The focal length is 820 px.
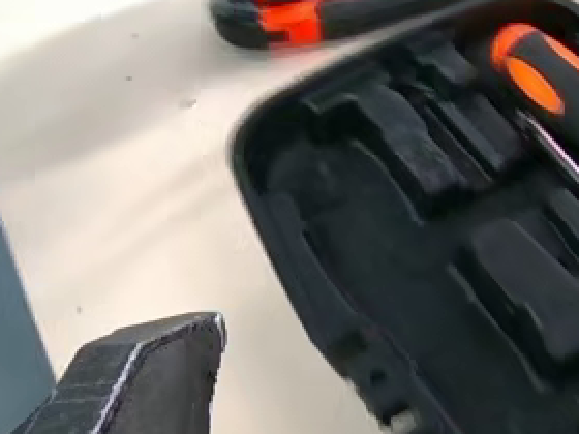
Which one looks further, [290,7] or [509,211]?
[290,7]

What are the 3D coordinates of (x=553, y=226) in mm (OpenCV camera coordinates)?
(82, 3, 249)

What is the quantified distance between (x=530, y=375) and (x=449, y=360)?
0.95 inches

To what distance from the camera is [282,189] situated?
28.6 centimetres

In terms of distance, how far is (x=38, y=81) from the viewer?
38.6 centimetres

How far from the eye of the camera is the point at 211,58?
1.215 feet

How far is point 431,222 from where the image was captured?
27.1 centimetres

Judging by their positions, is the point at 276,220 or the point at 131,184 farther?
the point at 131,184

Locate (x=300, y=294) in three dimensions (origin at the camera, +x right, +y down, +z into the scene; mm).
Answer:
(4, 23, 238)

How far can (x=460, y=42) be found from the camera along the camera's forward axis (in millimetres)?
308

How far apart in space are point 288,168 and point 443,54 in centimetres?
7.0

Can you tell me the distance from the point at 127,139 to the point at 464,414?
18.8cm

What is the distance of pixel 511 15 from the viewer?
0.31m

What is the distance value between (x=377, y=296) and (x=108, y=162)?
135mm

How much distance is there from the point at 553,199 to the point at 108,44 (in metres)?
0.23

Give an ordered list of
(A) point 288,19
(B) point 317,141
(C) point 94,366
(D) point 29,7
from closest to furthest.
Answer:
(C) point 94,366
(B) point 317,141
(A) point 288,19
(D) point 29,7

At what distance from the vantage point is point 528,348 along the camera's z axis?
0.741ft

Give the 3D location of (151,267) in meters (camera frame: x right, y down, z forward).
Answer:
(-0.047, 0.018, 0.298)

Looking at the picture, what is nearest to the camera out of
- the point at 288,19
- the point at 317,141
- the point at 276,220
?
the point at 276,220

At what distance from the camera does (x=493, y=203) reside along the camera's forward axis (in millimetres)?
270

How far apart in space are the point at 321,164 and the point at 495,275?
0.09 meters

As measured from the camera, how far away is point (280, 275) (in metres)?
0.24

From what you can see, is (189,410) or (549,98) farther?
(549,98)
